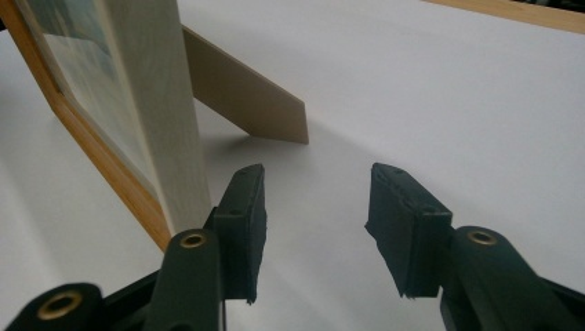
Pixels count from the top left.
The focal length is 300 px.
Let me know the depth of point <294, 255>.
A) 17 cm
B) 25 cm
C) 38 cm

A)

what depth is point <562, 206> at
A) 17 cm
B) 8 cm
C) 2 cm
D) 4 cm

A)

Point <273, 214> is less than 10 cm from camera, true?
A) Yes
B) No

B)

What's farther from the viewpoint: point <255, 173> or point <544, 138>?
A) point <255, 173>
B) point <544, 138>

B)

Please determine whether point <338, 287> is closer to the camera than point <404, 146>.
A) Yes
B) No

A)

